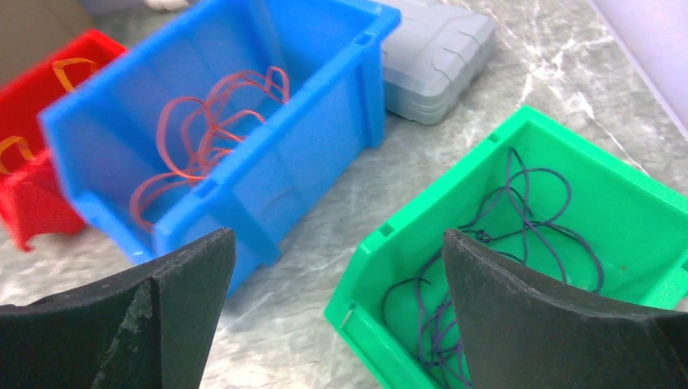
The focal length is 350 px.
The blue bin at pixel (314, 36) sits 0.22 metres from the gripper's fingertips.
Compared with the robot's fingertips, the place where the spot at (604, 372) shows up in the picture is lower.
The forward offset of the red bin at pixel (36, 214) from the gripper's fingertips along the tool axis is 0.08 metres.
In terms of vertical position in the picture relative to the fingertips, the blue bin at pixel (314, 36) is further up.
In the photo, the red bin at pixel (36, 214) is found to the left of the gripper.
